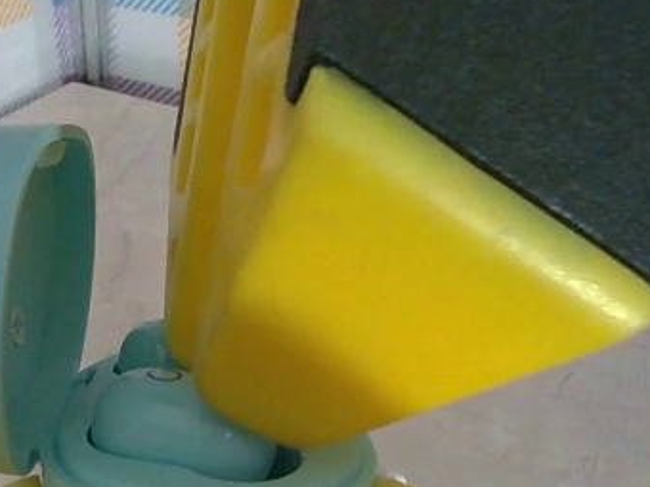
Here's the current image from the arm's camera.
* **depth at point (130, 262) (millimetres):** 561
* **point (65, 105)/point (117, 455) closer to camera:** point (117, 455)
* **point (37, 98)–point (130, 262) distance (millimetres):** 386
